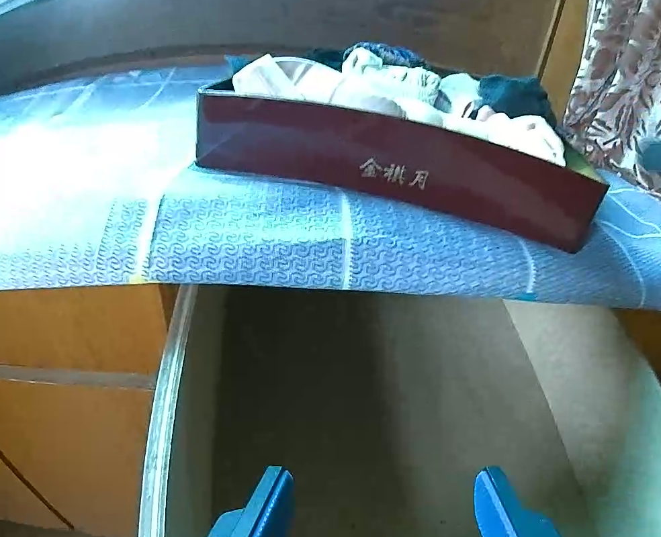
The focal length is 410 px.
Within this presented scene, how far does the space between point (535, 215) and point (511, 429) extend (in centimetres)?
19.1

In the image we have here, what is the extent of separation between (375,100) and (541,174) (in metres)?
0.112

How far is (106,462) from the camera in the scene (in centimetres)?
39.6

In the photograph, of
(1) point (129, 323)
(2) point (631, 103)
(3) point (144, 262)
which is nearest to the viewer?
(3) point (144, 262)

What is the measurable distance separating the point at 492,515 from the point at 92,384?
1.152 ft

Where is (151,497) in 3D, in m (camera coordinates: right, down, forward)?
(-0.075, 0.085, 0.135)

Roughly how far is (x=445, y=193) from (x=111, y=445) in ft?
1.332

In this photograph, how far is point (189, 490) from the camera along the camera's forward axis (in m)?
0.181

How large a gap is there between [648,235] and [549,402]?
7.64 inches

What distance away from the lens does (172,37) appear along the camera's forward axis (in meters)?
0.541

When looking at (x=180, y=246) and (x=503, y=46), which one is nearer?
(x=180, y=246)

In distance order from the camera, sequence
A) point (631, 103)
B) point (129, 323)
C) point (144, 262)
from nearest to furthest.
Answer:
point (144, 262) → point (129, 323) → point (631, 103)

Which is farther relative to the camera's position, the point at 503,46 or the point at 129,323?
the point at 503,46

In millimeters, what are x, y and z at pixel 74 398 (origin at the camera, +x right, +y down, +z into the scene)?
(-249, 107, 328)

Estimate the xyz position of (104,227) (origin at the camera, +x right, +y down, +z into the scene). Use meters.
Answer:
(-0.123, -0.029, 0.203)

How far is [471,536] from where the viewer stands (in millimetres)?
235

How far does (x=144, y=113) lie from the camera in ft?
1.290

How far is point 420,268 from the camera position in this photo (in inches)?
8.45

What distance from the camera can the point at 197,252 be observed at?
0.202 meters

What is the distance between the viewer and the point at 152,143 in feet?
1.001

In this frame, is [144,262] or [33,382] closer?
[144,262]

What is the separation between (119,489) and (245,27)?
667 millimetres

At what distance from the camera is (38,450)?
38.4 centimetres
